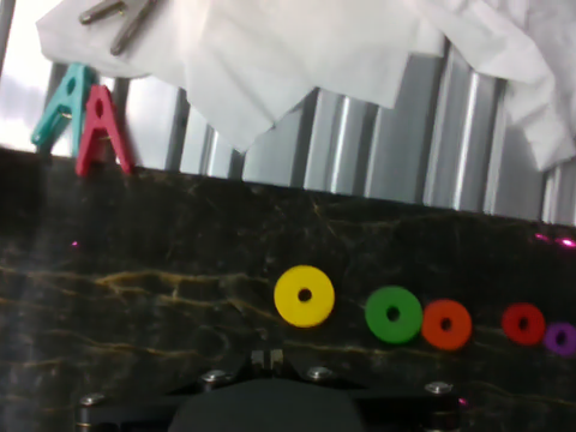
Q: Depth to the point at [477, 180], please.
A: 0.172 m B: 0.085 m C: 0.710 m D: 0.350 m
A: D: 0.350 m
Q: How far does the point at [227, 43] lie from the point of view of this shot?
A: 0.497 m B: 0.340 m
A: B: 0.340 m
Q: Quick one: depth of the point at [264, 240]?
A: 0.339 m B: 0.216 m
A: A: 0.339 m
Q: Estimate depth: the point at [186, 328].
A: 0.333 m B: 0.501 m
A: A: 0.333 m
Q: what depth is the point at [498, 239] at
A: 0.600 m B: 0.347 m
A: B: 0.347 m
Q: Length of the straight line joining the point at [186, 328] and the point at [264, 240]?
A: 0.039 m B: 0.072 m
A: B: 0.072 m
